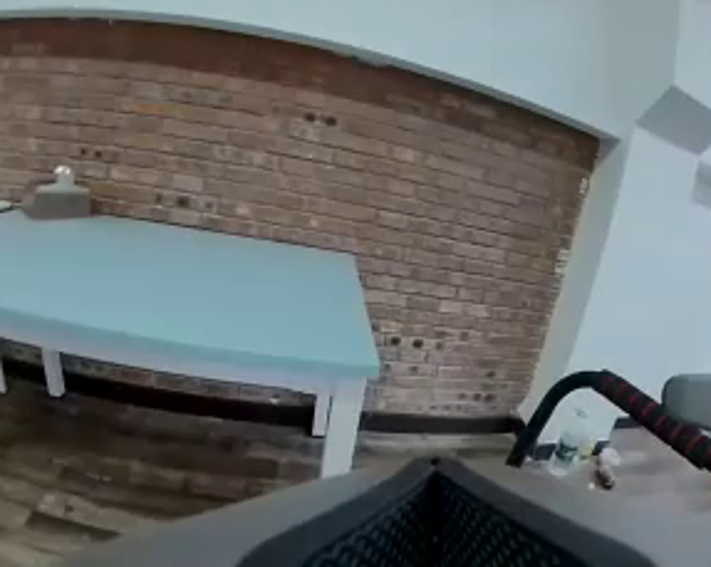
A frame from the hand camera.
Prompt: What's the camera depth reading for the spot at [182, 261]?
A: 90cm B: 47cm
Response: A

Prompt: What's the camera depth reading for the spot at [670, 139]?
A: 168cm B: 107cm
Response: B

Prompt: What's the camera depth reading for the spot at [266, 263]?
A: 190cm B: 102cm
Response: B

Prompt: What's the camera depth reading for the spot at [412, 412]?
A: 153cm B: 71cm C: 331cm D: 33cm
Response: A

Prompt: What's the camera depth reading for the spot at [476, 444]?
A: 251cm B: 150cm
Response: B

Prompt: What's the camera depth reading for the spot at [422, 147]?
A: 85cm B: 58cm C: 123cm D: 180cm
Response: C

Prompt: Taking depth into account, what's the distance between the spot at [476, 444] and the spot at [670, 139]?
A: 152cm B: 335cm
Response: A

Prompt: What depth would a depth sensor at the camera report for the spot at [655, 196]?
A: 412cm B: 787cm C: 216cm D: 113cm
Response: D

